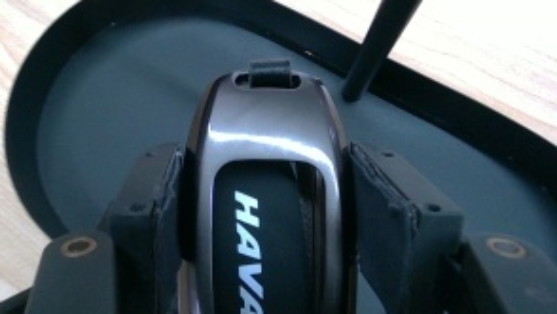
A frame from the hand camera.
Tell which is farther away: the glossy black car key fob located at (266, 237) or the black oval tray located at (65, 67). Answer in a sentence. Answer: Of the glossy black car key fob located at (266, 237) and the black oval tray located at (65, 67), the more remote from the camera is the black oval tray.
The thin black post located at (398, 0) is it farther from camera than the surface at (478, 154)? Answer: No
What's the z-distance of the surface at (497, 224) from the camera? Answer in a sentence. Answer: The z-distance from the camera to the surface at (497, 224) is 21.1 cm.
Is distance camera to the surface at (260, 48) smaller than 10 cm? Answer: No
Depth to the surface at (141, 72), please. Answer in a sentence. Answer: Measured from the camera, the surface at (141, 72) is 22.6 cm away.
